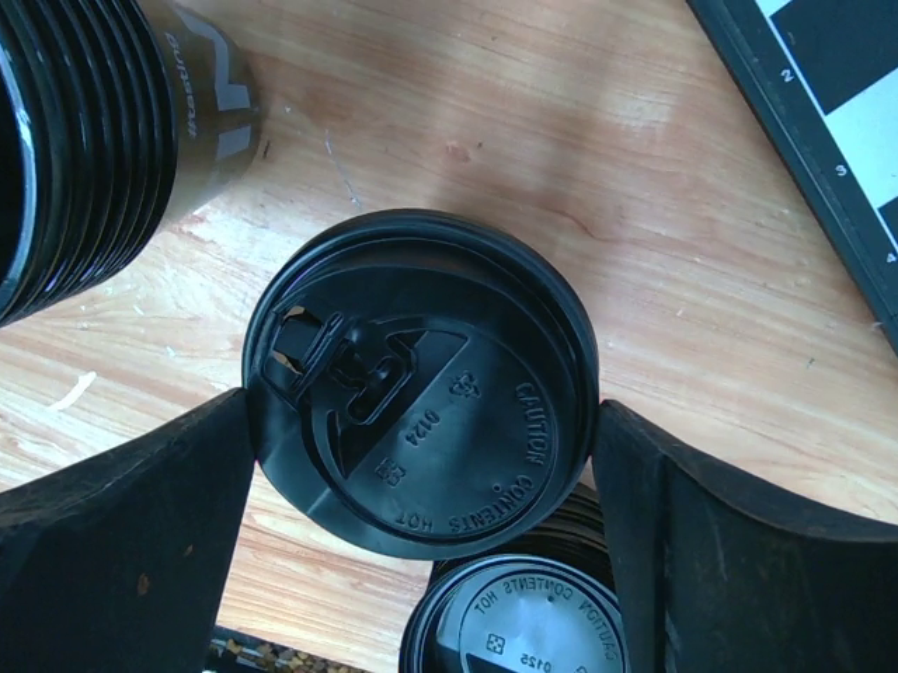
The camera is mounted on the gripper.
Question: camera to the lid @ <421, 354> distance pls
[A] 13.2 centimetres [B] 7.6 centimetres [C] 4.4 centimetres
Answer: A

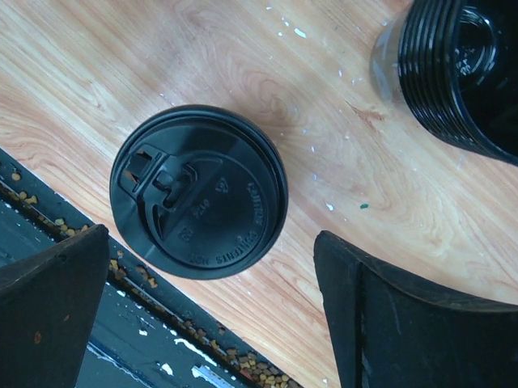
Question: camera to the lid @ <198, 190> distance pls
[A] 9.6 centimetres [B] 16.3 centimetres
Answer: B

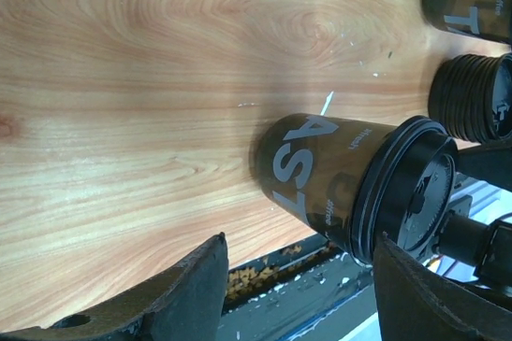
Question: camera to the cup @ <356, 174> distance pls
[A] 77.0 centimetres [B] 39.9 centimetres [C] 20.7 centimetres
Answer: C

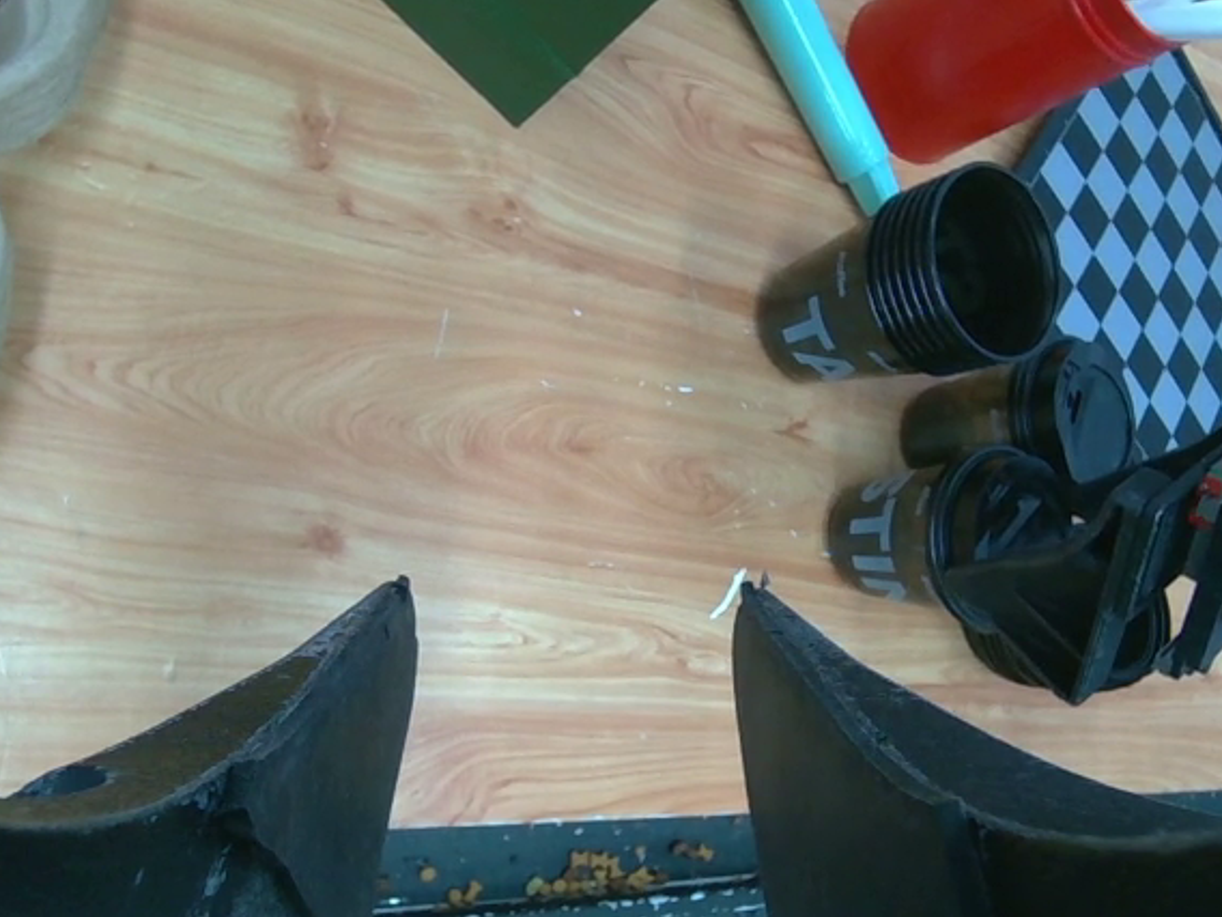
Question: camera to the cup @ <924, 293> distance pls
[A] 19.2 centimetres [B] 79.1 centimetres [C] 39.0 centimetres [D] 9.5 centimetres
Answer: C

